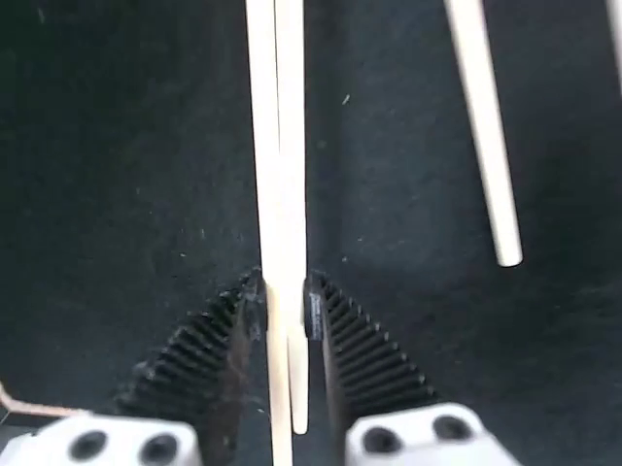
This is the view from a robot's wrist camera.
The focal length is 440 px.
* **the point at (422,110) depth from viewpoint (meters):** 0.128
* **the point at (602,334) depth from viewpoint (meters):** 0.161
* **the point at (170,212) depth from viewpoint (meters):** 0.138
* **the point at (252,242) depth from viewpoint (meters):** 0.143
